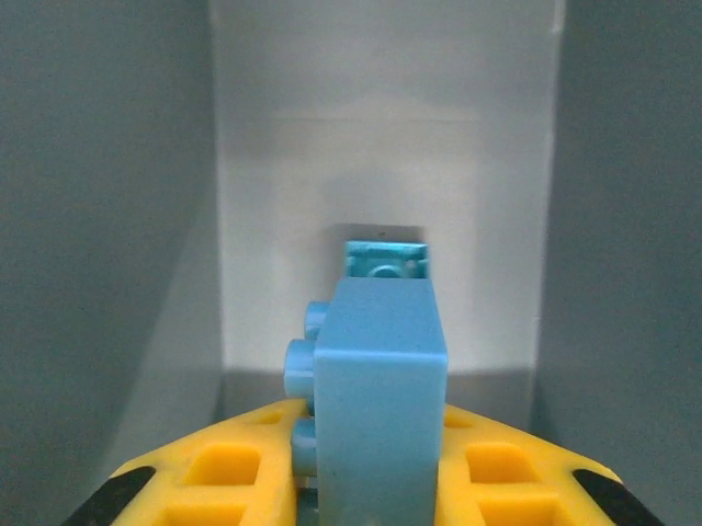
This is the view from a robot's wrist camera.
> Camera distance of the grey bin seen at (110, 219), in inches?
about 3.8 inches
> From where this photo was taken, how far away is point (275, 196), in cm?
about 16.6 centimeters
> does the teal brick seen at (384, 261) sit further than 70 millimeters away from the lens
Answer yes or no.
yes
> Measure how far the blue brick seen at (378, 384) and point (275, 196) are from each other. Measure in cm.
about 11.8 centimeters
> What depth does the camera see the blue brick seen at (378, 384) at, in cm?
about 6.1 centimeters
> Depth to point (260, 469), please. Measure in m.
about 0.063 meters
